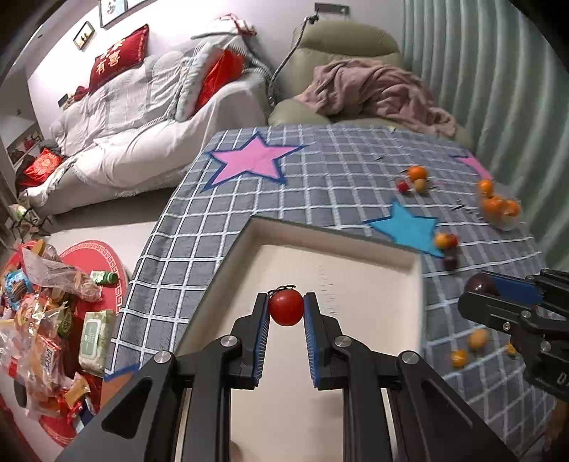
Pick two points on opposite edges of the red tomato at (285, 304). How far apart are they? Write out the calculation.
Physical span ~ 2.3 cm
Edges: (284, 285), (287, 326)
Apparent span = sqrt((287 - 284)**2 + (326 - 285)**2) = 41 px
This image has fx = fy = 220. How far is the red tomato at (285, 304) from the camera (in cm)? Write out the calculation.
Depth = focal length * physical span / apparent span = 220 * 2.3 / 41 = 12.3 cm
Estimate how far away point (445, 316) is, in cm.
19.6
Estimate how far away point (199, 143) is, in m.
0.844
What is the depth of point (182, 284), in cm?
24.7
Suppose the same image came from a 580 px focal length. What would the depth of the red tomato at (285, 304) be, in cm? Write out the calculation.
Depth = focal length * physical span / apparent span = 580 * 2.3 / 41 = 32.5 cm
